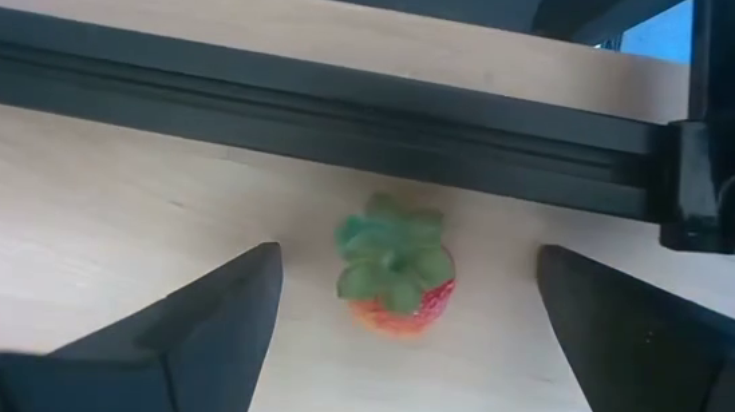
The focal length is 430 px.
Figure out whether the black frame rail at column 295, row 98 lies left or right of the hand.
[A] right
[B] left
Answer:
B
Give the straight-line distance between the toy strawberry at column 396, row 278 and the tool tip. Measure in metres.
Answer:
0.015 m
